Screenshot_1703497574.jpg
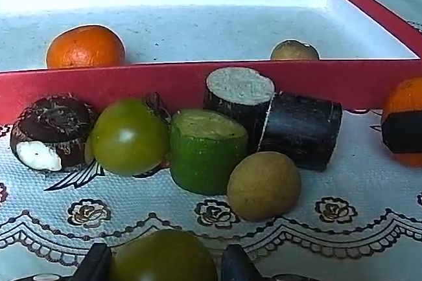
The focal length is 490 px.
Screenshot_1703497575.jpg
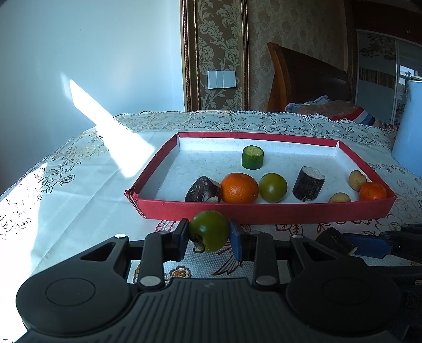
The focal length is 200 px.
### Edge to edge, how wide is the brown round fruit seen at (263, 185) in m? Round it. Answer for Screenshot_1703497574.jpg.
0.03

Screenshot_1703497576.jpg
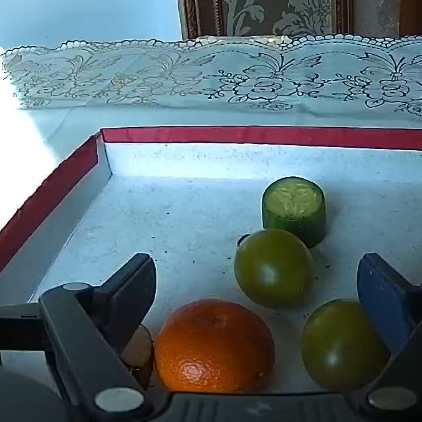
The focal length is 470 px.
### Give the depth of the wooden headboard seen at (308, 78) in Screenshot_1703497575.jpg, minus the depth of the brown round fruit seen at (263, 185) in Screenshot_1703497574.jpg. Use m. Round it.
1.06

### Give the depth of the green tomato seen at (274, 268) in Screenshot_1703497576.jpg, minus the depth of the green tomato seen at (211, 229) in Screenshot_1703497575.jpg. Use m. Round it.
0.04

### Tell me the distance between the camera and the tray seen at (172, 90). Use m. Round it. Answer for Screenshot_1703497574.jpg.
0.24

